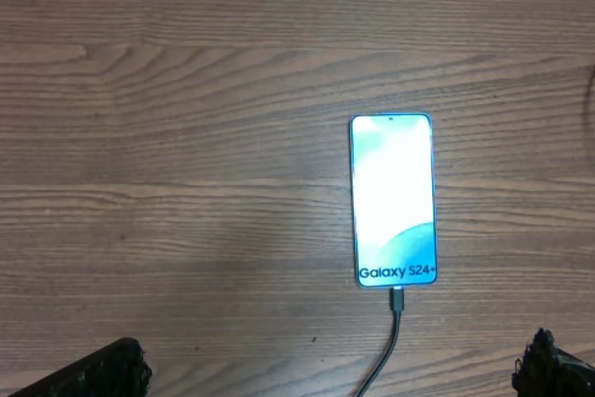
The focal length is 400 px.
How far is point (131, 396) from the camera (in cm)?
8.9
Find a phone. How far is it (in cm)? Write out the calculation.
Pixel: (392, 163)
Edges: (390, 114), (397, 286)
Span in the image = √((397 - 390)² + (286 - 114)²) = 172 px
Physical span ≈ 15.6 cm
Depth = focal length × physical span / span in the image = 400 × 15.6 / 172 = 36.3 cm
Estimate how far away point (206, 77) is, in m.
0.354
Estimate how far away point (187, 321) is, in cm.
35.3
